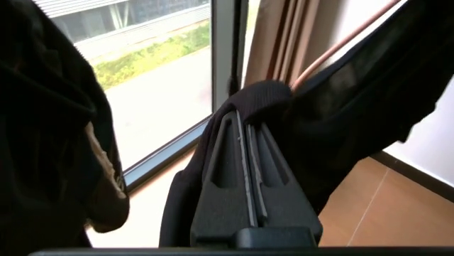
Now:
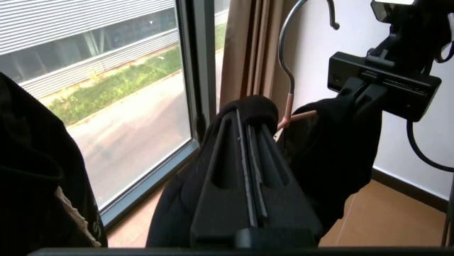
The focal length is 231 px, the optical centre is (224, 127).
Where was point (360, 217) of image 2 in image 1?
[382, 211]
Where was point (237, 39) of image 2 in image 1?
[271, 10]
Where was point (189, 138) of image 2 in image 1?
[210, 113]
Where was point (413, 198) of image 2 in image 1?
[444, 197]
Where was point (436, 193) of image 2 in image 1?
out of view
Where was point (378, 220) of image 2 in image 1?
[401, 216]
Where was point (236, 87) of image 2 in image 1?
[264, 63]
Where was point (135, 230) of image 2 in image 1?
[150, 199]
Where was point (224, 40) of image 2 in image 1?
[258, 10]
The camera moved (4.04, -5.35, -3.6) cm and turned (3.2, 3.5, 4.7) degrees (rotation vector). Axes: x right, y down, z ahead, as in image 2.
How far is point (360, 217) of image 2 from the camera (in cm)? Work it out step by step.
Match in image 1: (382, 211)
Lens distortion: small
Corrected for the turn = (382, 211) rotated by (-3.2, -3.5, -4.7) degrees = (372, 210)
Shift in x = 372 - 360 = 12 px
Pixels from centre = 372 - 224 = 148 px
Depth = (focal length · move right - pixels from centre · move ahead) / shift = (231 · 4.04 - 148 · (-3.6)) / 12 = (933.24 - (-532.8)) / 12 = 1466.04 / 12 = 122.2 cm
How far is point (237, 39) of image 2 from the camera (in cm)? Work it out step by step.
Match in image 1: (271, 10)
Lens distortion: small
Corrected for the turn = (271, 10) rotated by (-3.2, -3.5, -4.7) degrees = (247, 24)
Shift in y = 24 - 39 = -15 px
Pixels from centre = 24 - 127 = -103 px
Depth = (focal length · move down - pixels from centre · move ahead) / shift = (231 · (-5.35) - (-103) · (-3.6)) / (-15) = (-1235.85 - 370.8) / (-15) = -1606.65 / (-15) = 107.1 cm
